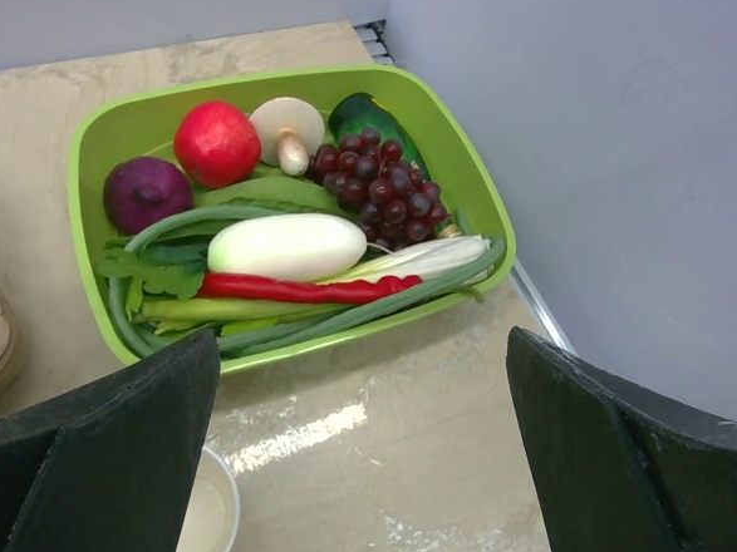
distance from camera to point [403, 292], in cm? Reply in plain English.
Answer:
The depth of point [403, 292] is 36.5 cm.
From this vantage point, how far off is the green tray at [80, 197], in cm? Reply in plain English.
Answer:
The camera is separated from the green tray at [80, 197] by 39.3 cm.
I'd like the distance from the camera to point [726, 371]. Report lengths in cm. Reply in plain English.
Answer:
Point [726, 371] appears at a camera distance of 39.6 cm.
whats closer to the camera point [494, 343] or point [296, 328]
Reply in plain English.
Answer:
Comparing how far point [494, 343] and point [296, 328] are from the camera, the nearer is point [296, 328].
